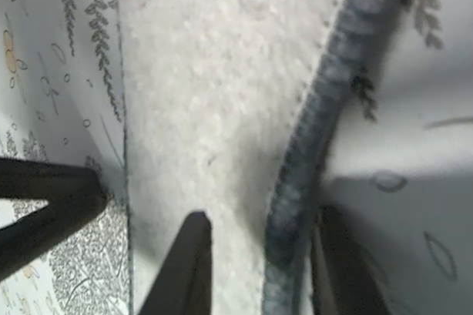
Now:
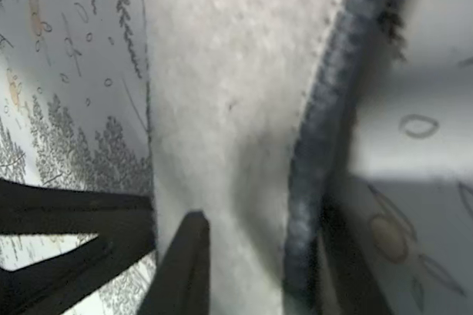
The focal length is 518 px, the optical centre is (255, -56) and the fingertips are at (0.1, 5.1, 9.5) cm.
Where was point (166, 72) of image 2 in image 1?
[146, 123]
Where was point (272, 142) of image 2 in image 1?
[249, 196]
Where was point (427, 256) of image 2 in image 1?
[398, 299]
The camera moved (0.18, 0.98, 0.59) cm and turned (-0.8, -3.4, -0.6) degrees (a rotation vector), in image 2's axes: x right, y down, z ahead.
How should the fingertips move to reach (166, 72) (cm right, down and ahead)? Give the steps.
Match in image 1: (146, 123)
Lens distortion: small, but non-square pixels can throw off triangulation
Depth by eye: about 11.8 cm
Right of the camera: about -2.0 cm
Down from the camera: about 2.7 cm
From the fingertips = (right, down, depth) - fingertips = (-2.0, 2.7, 11.8) - (0.1, 5.1, 9.5) = (-2.1, -2.4, 2.3) cm
If I closed now, would that point be between the fingertips? no
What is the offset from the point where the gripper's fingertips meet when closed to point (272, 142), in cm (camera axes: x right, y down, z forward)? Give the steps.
Match in image 1: (249, 196)
Lens distortion: small, but non-square pixels can throw off triangulation
Depth by eye: about 9.5 cm
Right of the camera: about 0.3 cm
Down from the camera: about 3.4 cm
From the fingertips = (right, down, depth) - fingertips = (0.3, 3.4, 9.5) - (0.1, 5.1, 9.5) = (0.2, -1.7, 0.0) cm
If I closed now, would that point be between the fingertips? maybe
